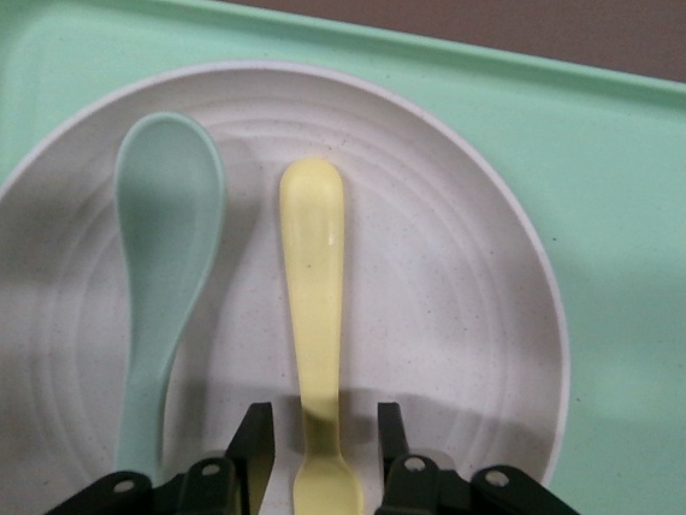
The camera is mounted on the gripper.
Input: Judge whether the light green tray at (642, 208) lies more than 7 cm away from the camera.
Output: yes
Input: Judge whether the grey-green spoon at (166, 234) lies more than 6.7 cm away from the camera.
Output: yes
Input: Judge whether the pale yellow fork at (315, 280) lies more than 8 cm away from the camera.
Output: yes
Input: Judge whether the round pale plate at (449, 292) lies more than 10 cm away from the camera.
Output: yes
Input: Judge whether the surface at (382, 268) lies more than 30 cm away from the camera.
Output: no
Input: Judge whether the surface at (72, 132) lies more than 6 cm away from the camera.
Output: yes
